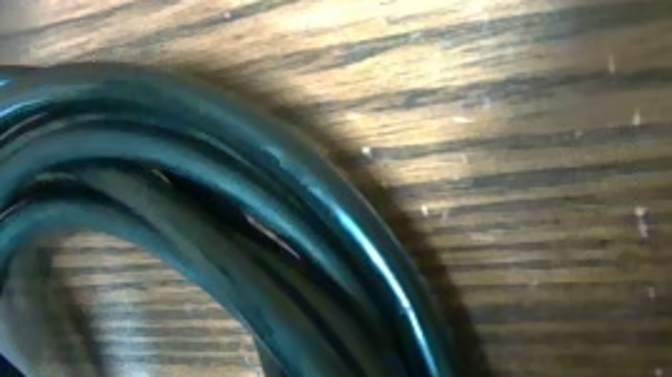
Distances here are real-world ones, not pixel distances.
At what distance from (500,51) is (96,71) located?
4.9 centimetres

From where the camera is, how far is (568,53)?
74 mm

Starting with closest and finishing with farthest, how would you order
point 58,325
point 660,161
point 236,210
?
point 660,161 → point 236,210 → point 58,325

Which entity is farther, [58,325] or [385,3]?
[58,325]

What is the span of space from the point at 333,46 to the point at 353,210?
0.018 metres

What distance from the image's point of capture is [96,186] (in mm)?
104

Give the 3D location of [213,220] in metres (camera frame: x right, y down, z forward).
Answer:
(-0.013, 0.004, 0.096)

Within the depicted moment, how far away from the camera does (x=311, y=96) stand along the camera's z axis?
0.095 meters

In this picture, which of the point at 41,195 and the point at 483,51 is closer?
the point at 483,51

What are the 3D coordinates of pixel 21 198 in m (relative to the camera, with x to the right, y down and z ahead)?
(-0.040, 0.002, 0.114)

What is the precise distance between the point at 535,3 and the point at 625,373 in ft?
0.126

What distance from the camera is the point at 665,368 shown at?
77 millimetres

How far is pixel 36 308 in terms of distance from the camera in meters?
0.145

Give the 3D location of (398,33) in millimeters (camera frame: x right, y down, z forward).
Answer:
(7, -16, 85)

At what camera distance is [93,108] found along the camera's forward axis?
102 mm

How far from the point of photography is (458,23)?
0.081 m

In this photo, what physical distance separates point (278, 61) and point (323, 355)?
3.4 centimetres

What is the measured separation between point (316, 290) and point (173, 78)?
29 millimetres

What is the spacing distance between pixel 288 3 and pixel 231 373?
5.5 cm

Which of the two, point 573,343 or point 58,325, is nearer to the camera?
point 573,343

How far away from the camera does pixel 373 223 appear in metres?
0.089

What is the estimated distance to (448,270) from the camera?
0.090 meters

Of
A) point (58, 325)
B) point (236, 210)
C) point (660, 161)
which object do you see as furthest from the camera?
point (58, 325)
